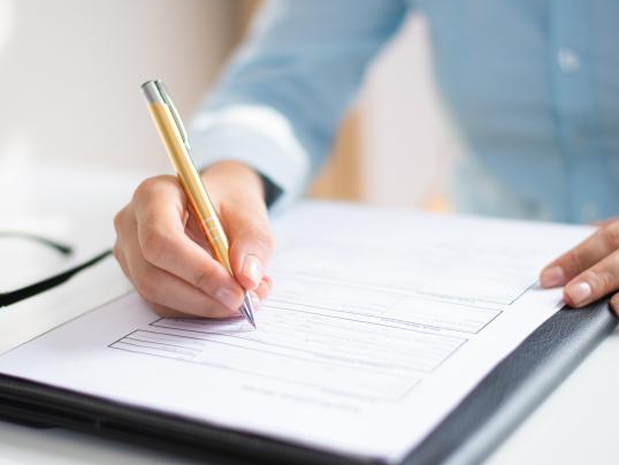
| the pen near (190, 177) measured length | 13.4 cm |
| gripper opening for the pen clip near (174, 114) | 0.4 cm |
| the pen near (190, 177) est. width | 1.0 cm |
